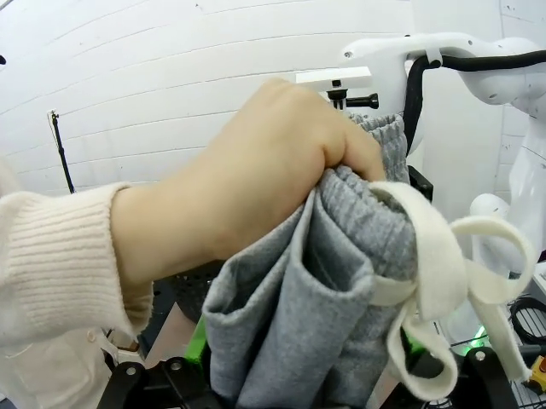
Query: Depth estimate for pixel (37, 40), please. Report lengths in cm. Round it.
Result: Roughly 152 centimeters.
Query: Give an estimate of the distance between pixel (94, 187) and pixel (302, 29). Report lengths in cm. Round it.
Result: Best guess: 171 centimeters.
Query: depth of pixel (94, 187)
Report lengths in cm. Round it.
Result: Somewhere near 195 centimeters.
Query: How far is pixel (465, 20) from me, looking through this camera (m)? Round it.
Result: Close to 1.21 meters.
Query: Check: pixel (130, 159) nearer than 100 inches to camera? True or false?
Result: True.
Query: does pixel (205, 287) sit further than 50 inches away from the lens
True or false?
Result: False.
